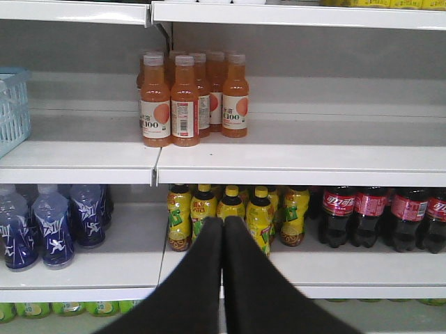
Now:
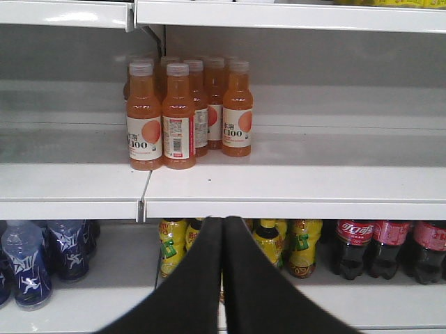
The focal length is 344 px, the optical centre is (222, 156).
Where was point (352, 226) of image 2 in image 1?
[336, 199]
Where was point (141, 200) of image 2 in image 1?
[154, 168]
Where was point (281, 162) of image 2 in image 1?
[273, 142]
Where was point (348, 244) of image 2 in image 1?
[333, 215]
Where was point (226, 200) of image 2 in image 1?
[225, 169]
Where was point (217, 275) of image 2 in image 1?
on the gripper
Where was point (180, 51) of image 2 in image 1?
[186, 46]
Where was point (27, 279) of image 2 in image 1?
[54, 241]
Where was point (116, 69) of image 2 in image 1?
[130, 62]
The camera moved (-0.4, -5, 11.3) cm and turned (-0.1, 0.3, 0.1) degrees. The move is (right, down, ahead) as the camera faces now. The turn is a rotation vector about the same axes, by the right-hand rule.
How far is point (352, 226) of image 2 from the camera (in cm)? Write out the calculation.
Same point in image 1: (336, 199)
Lens distortion: small
Without the rotation = (336, 199) rotated by (0.1, -0.3, -0.1) degrees = (334, 198)
Parallax in y = 198 − 226 = -28 px
Pixels from centre = 198 − 156 = 42 px
Depth = (focal length × move down − pixels from centre × move ahead) ÷ parallax = (344 × (-5) − 42 × 11.3) ÷ (-28) = (-1720 − 474.6) ÷ (-28) = -2194.6 ÷ (-28) = 78.4 cm
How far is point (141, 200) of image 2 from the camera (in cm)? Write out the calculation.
Same point in image 1: (154, 168)
Lens distortion: small
Without the rotation = (154, 168) rotated by (0.1, -0.3, -0.1) degrees = (152, 168)
Parallax in y = 168 − 200 = -32 px
Pixels from centre = 168 − 156 = 12 px
Depth = (focal length × move down − pixels from centre × move ahead) ÷ parallax = (344 × (-5) − 12 × 11.3) ÷ (-32) = (-1720 − 135.6) ÷ (-32) = -1855.6 ÷ (-32) = 58.0 cm
